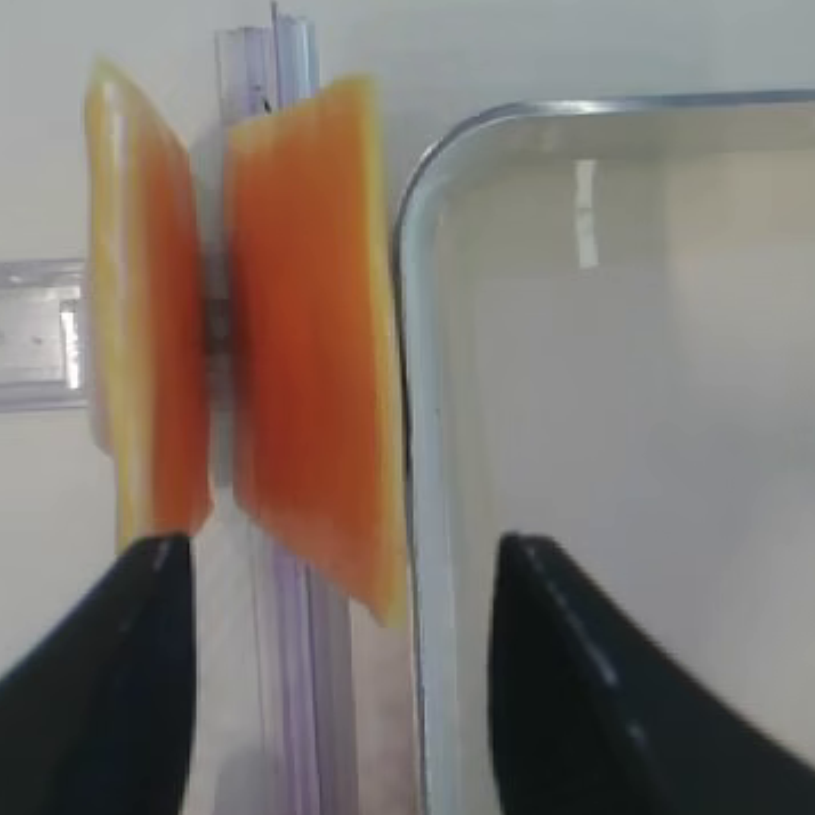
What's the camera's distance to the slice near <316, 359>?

The camera is 19.7 cm from the slice near <316, 359>.

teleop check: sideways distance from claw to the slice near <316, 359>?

0.4 cm left or so.

